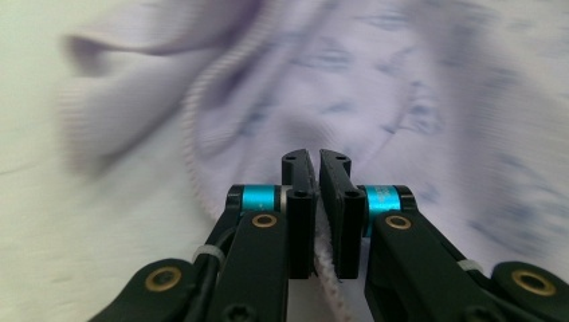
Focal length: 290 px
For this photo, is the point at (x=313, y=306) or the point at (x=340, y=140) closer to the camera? the point at (x=313, y=306)
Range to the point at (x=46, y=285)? about 0.101 m
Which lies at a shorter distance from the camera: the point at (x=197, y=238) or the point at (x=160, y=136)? the point at (x=197, y=238)
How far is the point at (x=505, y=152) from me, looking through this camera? about 0.108 m
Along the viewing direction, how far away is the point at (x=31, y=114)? about 0.144 m
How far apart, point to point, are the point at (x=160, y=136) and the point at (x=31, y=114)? about 0.071 m
